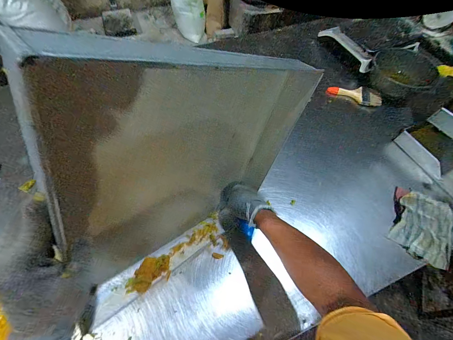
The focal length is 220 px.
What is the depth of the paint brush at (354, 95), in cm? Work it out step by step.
Opposite edges: (327, 87), (381, 102)
Physical size parallel to the image plane ≈ 24.4 cm
Size in pixels = √((381 - 327)² + (102 - 87)²) = 56 px
Depth = focal length · physical size / size in pixels = 220 · 24.4 / 56 = 95.9 cm
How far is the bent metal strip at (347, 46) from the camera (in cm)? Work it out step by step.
Opposite edges: (322, 30), (369, 70)
Physical size parallel to the image plane ≈ 29.7 cm
Size in pixels = √((369 - 322)² + (70 - 30)²) = 62 px
Depth = focal length · physical size / size in pixels = 220 · 29.7 / 62 = 105.4 cm
